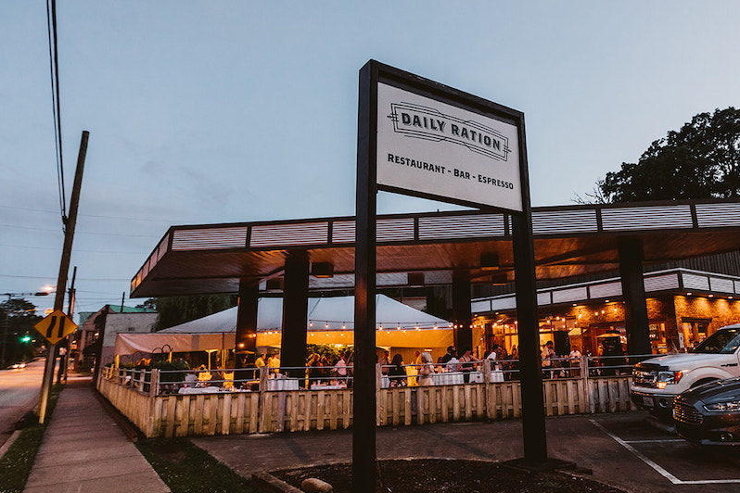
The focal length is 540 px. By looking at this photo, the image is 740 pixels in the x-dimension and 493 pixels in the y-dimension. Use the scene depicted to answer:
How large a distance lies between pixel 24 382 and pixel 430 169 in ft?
163

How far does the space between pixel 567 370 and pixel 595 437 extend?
3.92 meters

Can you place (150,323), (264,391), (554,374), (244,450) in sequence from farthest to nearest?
(150,323)
(554,374)
(264,391)
(244,450)

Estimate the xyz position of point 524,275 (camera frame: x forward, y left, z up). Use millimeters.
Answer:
(7260, -2163, -406)

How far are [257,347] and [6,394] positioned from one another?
16480mm

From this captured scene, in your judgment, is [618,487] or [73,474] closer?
[618,487]

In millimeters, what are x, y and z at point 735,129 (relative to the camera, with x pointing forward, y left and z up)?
(56710, -42416, 13600)

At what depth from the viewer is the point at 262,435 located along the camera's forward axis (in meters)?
12.2

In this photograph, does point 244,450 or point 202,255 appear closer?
point 244,450

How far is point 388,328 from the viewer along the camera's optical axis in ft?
65.2

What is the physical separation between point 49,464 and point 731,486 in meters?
10.2

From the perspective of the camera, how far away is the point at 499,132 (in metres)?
7.62

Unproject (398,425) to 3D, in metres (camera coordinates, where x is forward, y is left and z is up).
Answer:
(12.71, -0.72, -4.18)

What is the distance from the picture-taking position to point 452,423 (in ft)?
42.0

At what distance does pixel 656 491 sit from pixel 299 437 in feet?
24.6

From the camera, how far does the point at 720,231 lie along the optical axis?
47.3ft

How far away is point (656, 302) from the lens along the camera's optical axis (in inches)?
1010

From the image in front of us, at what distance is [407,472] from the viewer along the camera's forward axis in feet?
23.1

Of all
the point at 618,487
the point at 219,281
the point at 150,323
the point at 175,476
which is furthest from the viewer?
the point at 150,323

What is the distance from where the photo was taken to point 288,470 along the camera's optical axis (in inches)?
299

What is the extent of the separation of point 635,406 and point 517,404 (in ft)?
9.66

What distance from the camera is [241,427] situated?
1250 cm

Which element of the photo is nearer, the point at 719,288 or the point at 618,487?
the point at 618,487
